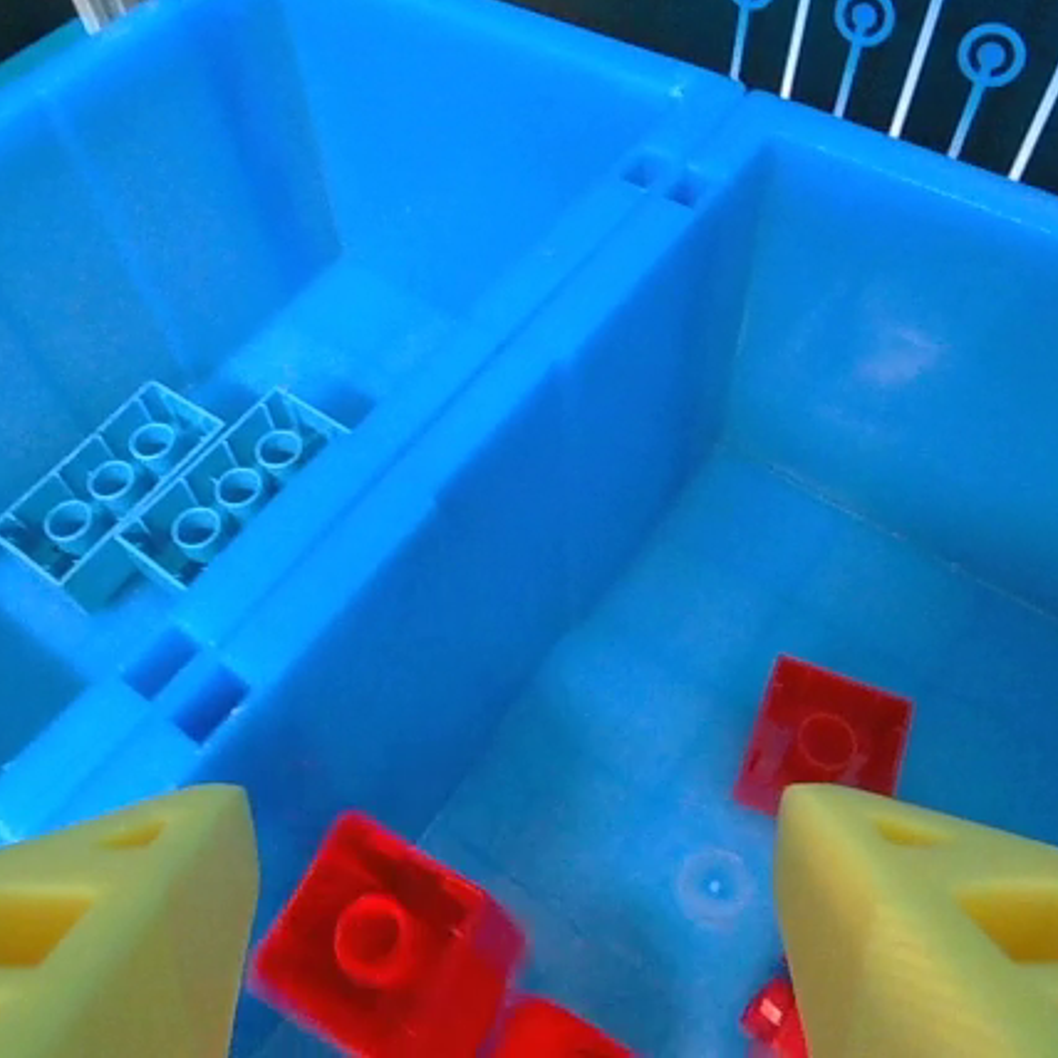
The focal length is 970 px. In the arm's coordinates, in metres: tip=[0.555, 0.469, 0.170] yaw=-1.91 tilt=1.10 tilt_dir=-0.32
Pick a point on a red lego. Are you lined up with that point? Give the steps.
Red lego: pixel (833, 729)
Going straight down, the gripper lands at: (541, 1012)
Gap right in the picture ≈ 0.067 m
Gap up in the picture ≈ 0.057 m
Picture right, in the arm's axes = (cos(yaw), sin(yaw)) = (cos(-1.91), sin(-1.91)) = (-0.333, -0.943)
Picture up, in the arm's axes = (-sin(yaw), cos(yaw)) = (0.943, -0.333)
Move = gap right × picture right + gap up × picture up = 0.067 × (-0.333, -0.943) + 0.057 × (0.943, -0.333) = (0.031, -0.082) m
Goal = tip + move = (0.555, 0.469) + (0.031, -0.082) = (0.586, 0.387) m
Length of the move = √(0.031² + (-0.082)²) = 0.088 m
Lined up (within 0.02 m)? 0.088 ≥ 0.02, so no
